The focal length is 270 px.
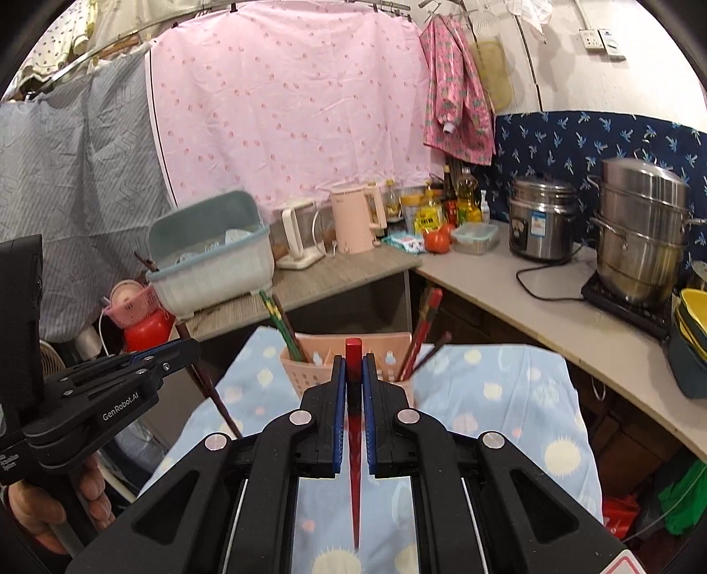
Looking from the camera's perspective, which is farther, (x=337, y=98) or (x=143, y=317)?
(x=337, y=98)

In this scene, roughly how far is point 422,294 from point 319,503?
2.754 feet

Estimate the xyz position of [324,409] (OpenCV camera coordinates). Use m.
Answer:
(-0.010, 0.037, 0.085)

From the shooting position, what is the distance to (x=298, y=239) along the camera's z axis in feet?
2.948

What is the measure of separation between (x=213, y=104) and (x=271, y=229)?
0.542 m

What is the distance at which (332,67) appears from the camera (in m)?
0.804

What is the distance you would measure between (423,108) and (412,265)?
0.798 m

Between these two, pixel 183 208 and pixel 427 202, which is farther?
pixel 427 202

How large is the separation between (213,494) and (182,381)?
867mm

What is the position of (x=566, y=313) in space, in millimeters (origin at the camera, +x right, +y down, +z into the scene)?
(494, 38, 502)

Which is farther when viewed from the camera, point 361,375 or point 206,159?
point 206,159

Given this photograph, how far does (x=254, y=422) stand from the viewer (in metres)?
0.441

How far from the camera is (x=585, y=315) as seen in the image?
47.7cm

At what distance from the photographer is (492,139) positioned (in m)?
0.930

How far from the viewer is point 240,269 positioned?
28.79 inches

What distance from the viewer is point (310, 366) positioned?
0.357 meters

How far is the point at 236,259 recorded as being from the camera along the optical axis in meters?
0.713

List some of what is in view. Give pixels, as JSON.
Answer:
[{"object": "holder", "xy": [376, 353]}, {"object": "red chopstick", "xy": [353, 441]}]
